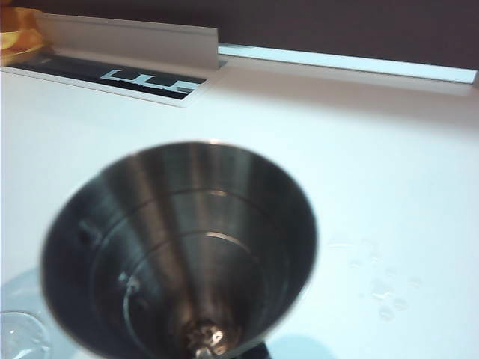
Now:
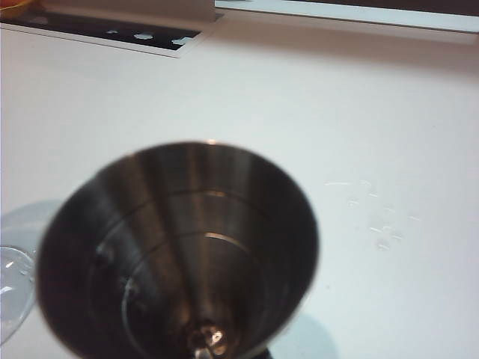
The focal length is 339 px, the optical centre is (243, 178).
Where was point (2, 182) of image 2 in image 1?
[13, 240]
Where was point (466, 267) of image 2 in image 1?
[466, 337]
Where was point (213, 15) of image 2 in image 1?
[217, 62]
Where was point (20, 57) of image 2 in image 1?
[30, 104]
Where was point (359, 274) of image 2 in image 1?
[364, 346]
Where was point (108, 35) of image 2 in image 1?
[114, 82]
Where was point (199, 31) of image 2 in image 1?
[204, 80]
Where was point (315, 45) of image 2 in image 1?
[315, 96]
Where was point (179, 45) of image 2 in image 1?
[185, 95]
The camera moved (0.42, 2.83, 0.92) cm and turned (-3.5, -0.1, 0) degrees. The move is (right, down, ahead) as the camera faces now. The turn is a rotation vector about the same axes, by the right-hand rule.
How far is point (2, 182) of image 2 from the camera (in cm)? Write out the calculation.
Match in image 1: (13, 240)
Lens distortion: small
Corrected for the turn = (13, 240) rotated by (3.5, 0.1, 0) degrees = (16, 219)
Parallax in y = 219 − 182 = 37 px
Pixels from centre = 219 − 178 = 41 px
Depth = (focal length × move down − pixels from centre × move ahead) ÷ parallax = (339 × 2.83 − 41 × 0.92) ÷ 37 = (959.37 − 37.72) ÷ 37 = 921.65 ÷ 37 = 24.9 cm
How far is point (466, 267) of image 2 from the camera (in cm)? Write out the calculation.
Match in image 1: (466, 337)
Lens distortion: small
Corrected for the turn = (466, 337) rotated by (3.5, 0.1, 0) degrees = (461, 313)
Parallax in y = 313 − 267 = 46 px
Pixels from centre = 313 − 178 = 135 px
Depth = (focal length × move down − pixels from centre × move ahead) ÷ parallax = (339 × 2.83 − 135 × 0.92) ÷ 46 = (959.37 − 124.2) ÷ 46 = 835.17 ÷ 46 = 18.2 cm
